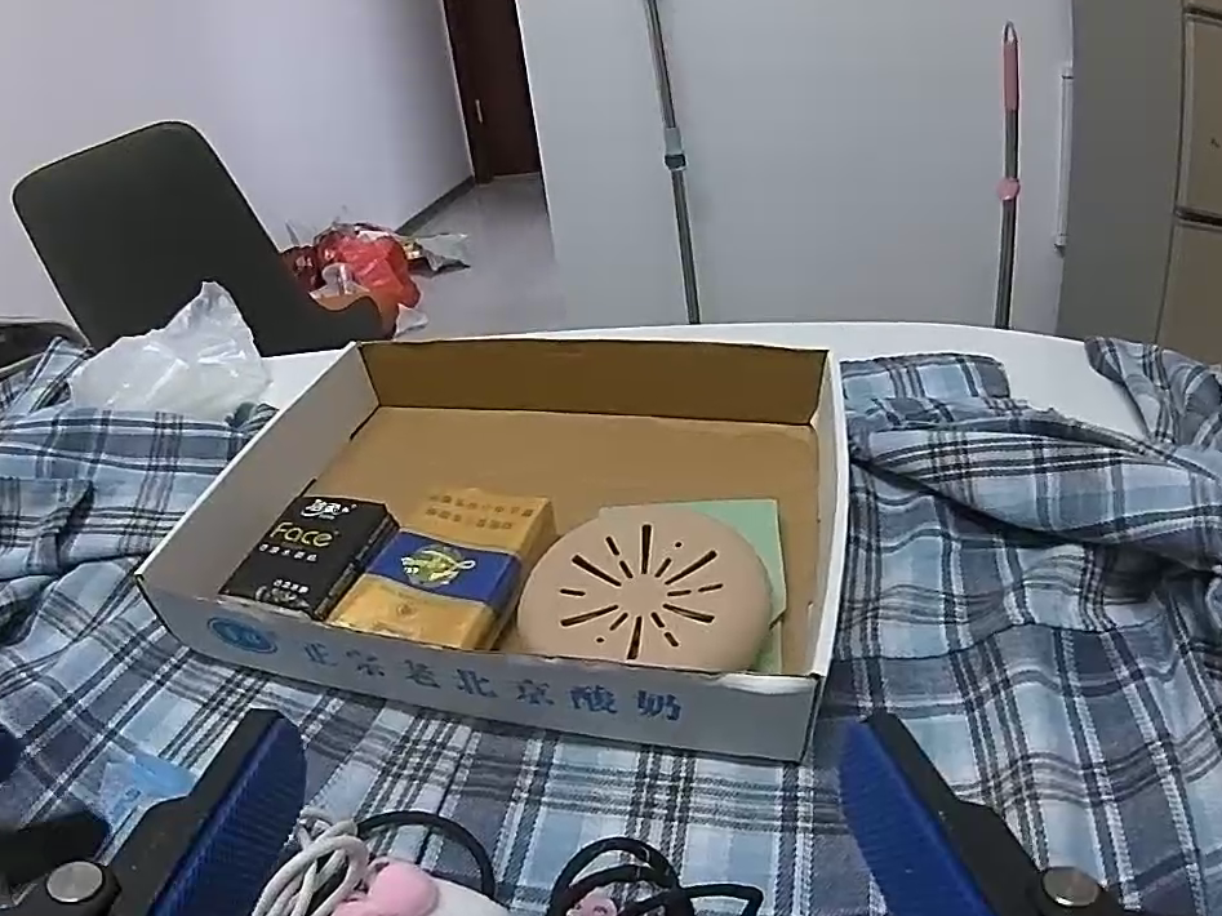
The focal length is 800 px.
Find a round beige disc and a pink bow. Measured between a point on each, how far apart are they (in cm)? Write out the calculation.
Round beige disc: pixel (643, 585), depth ≈ 25.7 cm
Pink bow: pixel (399, 894), depth ≈ 17.2 cm
Difference across the image ≈ 9.4 cm
Depth difference = 25.7 - 17.2 = 8.5 cm
Distance = √(difference across the image² + depth difference²) = √(9.4² + 8.5²) = 12.7 cm
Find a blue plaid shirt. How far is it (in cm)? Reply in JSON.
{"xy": [1116, 637], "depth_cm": 23.0}
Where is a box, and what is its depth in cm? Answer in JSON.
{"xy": [578, 422], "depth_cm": 37.6}
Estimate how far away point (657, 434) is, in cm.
36.1
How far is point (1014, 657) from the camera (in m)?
0.22
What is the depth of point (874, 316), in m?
1.35
